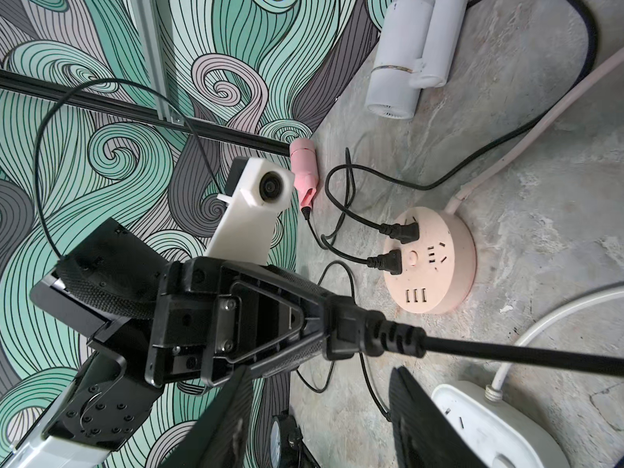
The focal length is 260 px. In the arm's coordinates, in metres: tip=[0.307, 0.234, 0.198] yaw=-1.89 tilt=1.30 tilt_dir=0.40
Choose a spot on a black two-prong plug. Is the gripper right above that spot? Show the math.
Black two-prong plug: at (344, 328)
Spot straight below the gripper: (605, 362)
Error right in the picture ≈ -0.010 m
Error up in the picture ≈ 0.018 m
Picture right, in the arm's axes = (cos(yaw), sin(yaw)) = (cos(-1.89), sin(-1.89)) = (-0.314, -0.949)
Picture up, in the arm's axes = (-sin(yaw), cos(yaw)) = (0.949, -0.314)
Move = error right · picture right + error up · picture up = -0.010 · (-0.314, -0.949) + 0.018 · (0.949, -0.314) = (0.020, 0.004) m
New position = tip + move = (0.307, 0.234) + (0.020, 0.004) = (0.327, 0.238) m
Length of the move = √(0.020² + 0.004²) = 0.02040 m
Lined up (within 0.02 m)? 0.02040 ≥ 0.02, so no
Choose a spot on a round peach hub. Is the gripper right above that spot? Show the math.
Round peach hub: at (430, 259)
Spot straight below the gripper: (605, 362)
Error right in the picture ≈ -0.096 m
Error up in the picture ≈ 0.081 m
Picture right, in the arm's axes = (cos(yaw), sin(yaw)) = (cos(-1.89), sin(-1.89)) = (-0.314, -0.949)
Picture up, in the arm's axes = (-sin(yaw), cos(yaw)) = (0.949, -0.314)
Move = error right · picture right + error up · picture up = -0.096 · (-0.314, -0.949) + 0.081 · (0.949, -0.314) = (0.107, 0.066) m
New position = tip + move = (0.307, 0.234) + (0.107, 0.066) = (0.414, 0.300) m
Length of the move = √(0.107² + 0.066²) = 0.126 m
Lined up (within 0.02 m)? 0.126 ≥ 0.02, so no
